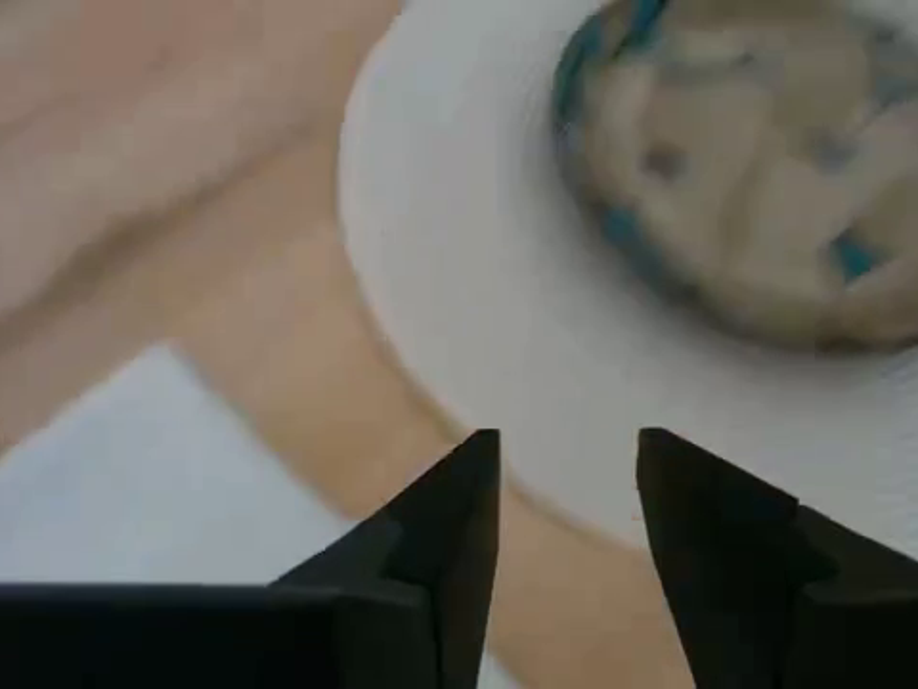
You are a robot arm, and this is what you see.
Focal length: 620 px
Does aligning the hand with the white napkin seen at 125,488 involve moving right?
no
Determine the axial distance between the fingertips and the white napkin seen at 125,488.
8 cm
